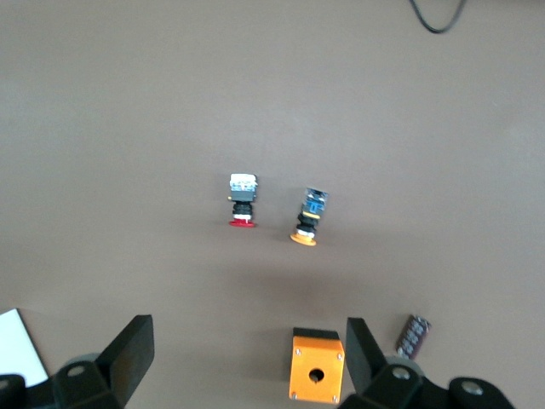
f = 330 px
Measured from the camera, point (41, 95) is 50.3 centimetres away.
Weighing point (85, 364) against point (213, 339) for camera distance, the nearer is point (85, 364).
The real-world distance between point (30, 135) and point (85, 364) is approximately 53.6 centimetres.
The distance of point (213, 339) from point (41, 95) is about 46.6 centimetres.
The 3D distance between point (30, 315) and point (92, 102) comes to 36.4 centimetres.
